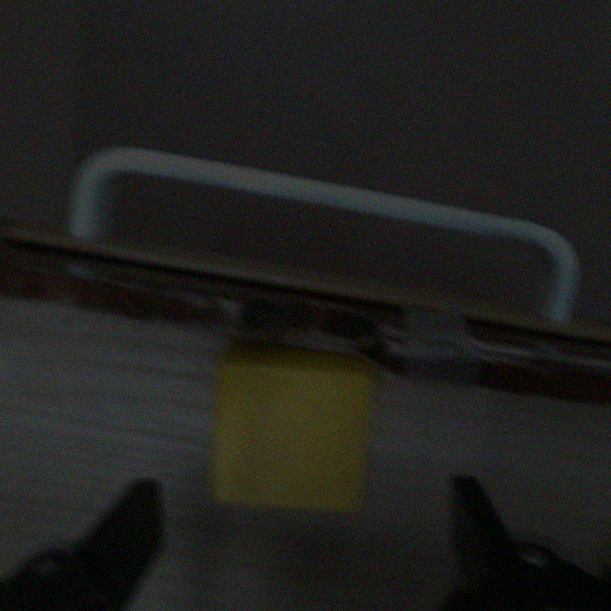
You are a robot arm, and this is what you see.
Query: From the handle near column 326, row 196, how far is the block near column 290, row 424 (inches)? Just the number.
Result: 2.8
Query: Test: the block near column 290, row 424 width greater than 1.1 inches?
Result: yes
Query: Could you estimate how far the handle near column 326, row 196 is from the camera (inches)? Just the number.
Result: 5.9
